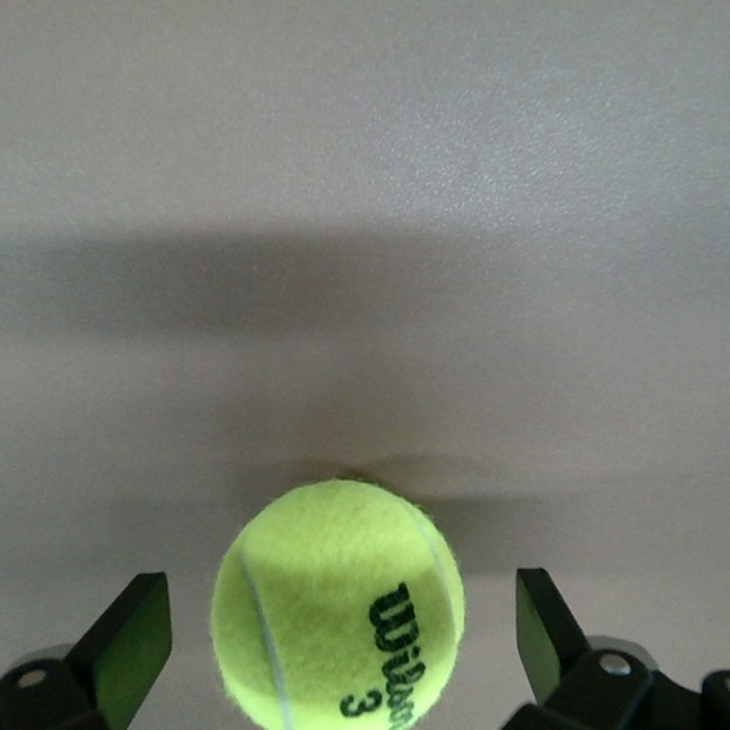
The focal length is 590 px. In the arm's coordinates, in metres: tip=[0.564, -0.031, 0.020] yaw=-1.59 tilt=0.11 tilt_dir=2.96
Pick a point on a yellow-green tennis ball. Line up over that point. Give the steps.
Yellow-green tennis ball: pixel (336, 619)
Going straight down, the gripper lands at: (343, 581)
Gap right in the picture ≈ 0.001 m
Gap up in the picture ≈ 0.007 m, ignoring height (the point only appears below the landing spot because of the viewpoint)
Picture right, in the arm's axes = (cos(yaw), sin(yaw)) = (cos(-1.59), sin(-1.59)) = (-0.019, -1.000)
Picture up, in the arm's axes = (-sin(yaw), cos(yaw)) = (1.000, -0.019)
Move = gap right * picture right + gap up * picture up = 0.001 * (-0.019, -1.000) + 0.007 * (1.000, -0.019) = (0.007, -0.001) m
Goal = tip + move = (0.564, -0.031) + (0.007, -0.001) = (0.571, -0.032) m
Length of the move = sqrt(0.007^2 + (-0.001)^2) = 0.007 m
Lined up before the move (within 0.02 m)? 0.007 < 0.02, so yes
